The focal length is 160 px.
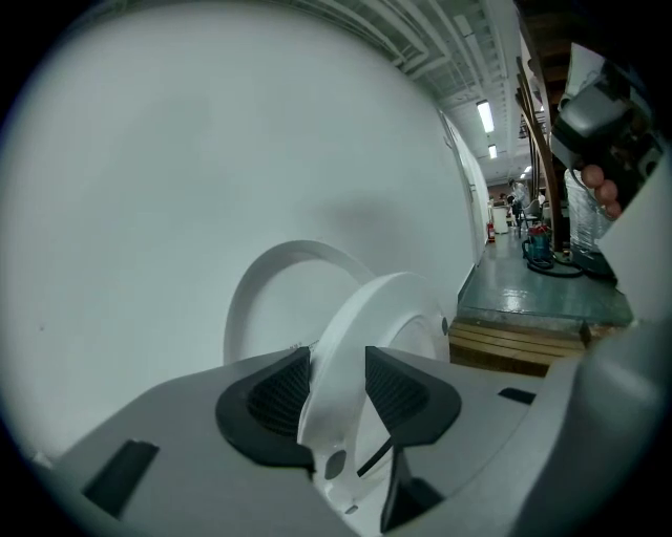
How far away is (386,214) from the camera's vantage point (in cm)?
52.9

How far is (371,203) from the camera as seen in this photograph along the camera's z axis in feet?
1.587

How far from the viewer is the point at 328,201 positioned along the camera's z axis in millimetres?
392

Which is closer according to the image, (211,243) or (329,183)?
(211,243)

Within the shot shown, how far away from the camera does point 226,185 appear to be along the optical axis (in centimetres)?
25.9

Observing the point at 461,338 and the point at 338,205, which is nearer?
the point at 338,205

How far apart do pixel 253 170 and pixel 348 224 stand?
0.892 feet

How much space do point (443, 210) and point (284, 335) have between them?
3.722ft

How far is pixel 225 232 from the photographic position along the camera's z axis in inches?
10.35

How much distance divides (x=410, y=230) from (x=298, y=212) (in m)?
0.480

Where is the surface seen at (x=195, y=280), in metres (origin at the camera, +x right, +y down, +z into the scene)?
(-0.258, 0.018, 0.233)

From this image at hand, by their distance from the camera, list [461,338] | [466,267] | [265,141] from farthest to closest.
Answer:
1. [466,267]
2. [461,338]
3. [265,141]

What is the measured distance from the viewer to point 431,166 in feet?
2.694

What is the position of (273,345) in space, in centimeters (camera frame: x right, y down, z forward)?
(-10.8, 12.9, 24.6)

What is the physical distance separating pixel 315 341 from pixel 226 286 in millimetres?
201

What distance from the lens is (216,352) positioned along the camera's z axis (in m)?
0.240

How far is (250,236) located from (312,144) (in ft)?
1.020

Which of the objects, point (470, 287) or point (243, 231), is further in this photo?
point (470, 287)

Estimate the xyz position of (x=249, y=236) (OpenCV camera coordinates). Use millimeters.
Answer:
(-174, -69, 289)

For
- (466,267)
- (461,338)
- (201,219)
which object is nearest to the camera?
(201,219)

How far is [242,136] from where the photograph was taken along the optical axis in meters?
0.266

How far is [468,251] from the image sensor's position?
1.343 metres

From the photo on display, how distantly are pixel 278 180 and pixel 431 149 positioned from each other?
3.873ft
